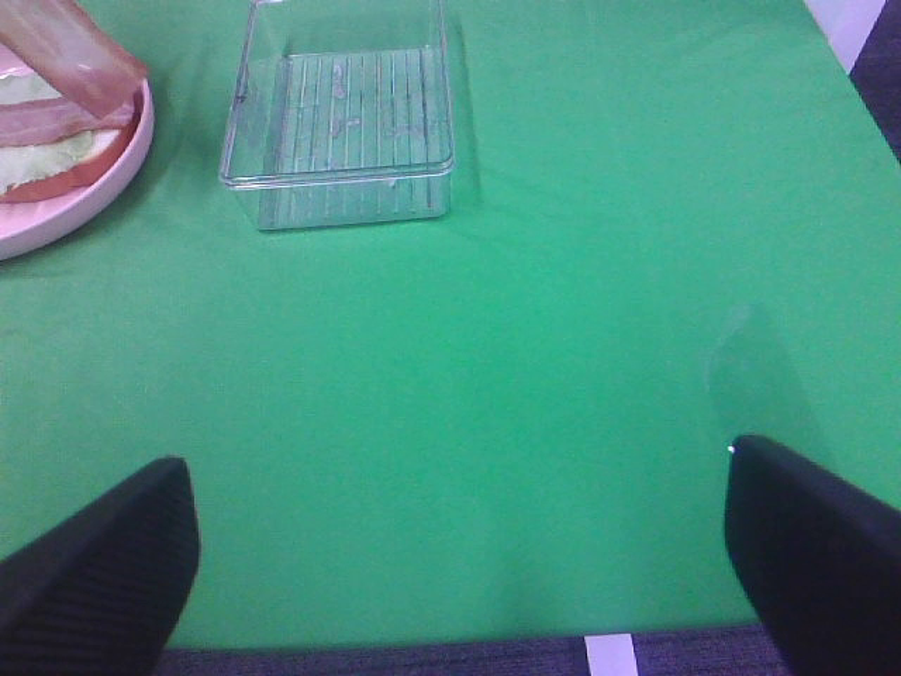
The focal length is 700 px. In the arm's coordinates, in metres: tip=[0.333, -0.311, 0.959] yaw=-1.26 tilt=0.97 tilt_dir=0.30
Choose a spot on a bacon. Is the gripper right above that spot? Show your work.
Bacon: at (51, 34)
Where the gripper would land: below the image
Offset right in the image ≈ -0.210 m
Offset up in the image ≈ 0.303 m
Image right, in the arm's axes = (cos(yaw), sin(yaw)) = (cos(-1.26), sin(-1.26)) = (0.306, -0.952)
Image up, in the arm's axes = (-sin(yaw), cos(yaw)) = (0.952, 0.306)
Move = offset right · image right + offset up · image up = -0.210 · (0.306, -0.952) + 0.303 · (0.952, 0.306) = (0.224, 0.293) m
New position = tip + move = (0.333, -0.311) + (0.224, 0.293) = (0.557, -0.018) m
Distance to move = √(0.224² + 0.293²) = 0.369 m
Lined up (within 0.02 m)? 0.369 ≥ 0.02, so no
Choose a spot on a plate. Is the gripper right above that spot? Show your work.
Plate: at (30, 224)
Where the gripper would land: below the image
Offset right in the image ≈ -0.231 m
Offset up in the image ≈ 0.232 m
Image right, in the arm's axes = (cos(yaw), sin(yaw)) = (cos(-1.26), sin(-1.26)) = (0.306, -0.952)
Image up, in the arm's axes = (-sin(yaw), cos(yaw)) = (0.952, 0.306)
Move = offset right · image right + offset up · image up = -0.231 · (0.306, -0.952) + 0.232 · (0.952, 0.306) = (0.150, 0.291) m
New position = tip + move = (0.333, -0.311) + (0.150, 0.291) = (0.483, -0.020) m
Distance to move = √(0.150² + 0.291²) = 0.327 m
Lined up (within 0.02 m)? 0.327 ≥ 0.02, so no
